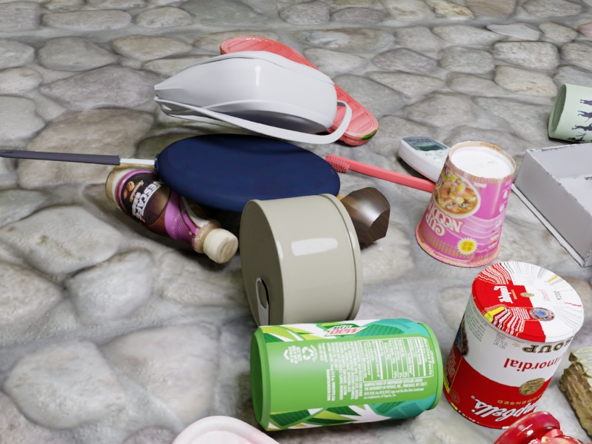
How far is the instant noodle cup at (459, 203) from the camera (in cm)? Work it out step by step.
Edge pixels: (479, 141), (454, 266)
True size across the view ~ 13.8 cm
Size in pixels = sqrt((479 - 454)**2 + (266 - 141)**2) = 127 px
Focal length ~ 670 px
Depth = focal length * true size / size in pixels = 670 * 13.8 / 127 = 72.8 cm
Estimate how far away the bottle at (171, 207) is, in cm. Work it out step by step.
Edge pixels: (111, 170), (226, 262)
True size across the view ~ 15.5 cm
Size in pixels = sqrt((226 - 111)**2 + (262 - 170)**2) = 147 px
Depth = focal length * true size / size in pixels = 670 * 15.5 / 147 = 70.6 cm
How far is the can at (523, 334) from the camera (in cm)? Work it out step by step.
Edge pixels: (545, 269), (469, 420)
True size across the view ~ 14.2 cm
Size in pixels = sqrt((545 - 469)**2 + (420 - 269)**2) = 169 px
Depth = focal length * true size / size in pixels = 670 * 14.2 / 169 = 56.3 cm
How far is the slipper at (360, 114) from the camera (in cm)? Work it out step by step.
Edge pixels: (237, 37), (373, 136)
True size across the view ~ 23.3 cm
Size in pixels = sqrt((373 - 237)**2 + (136 - 37)**2) = 168 px
Depth = focal length * true size / size in pixels = 670 * 23.3 / 168 = 92.9 cm
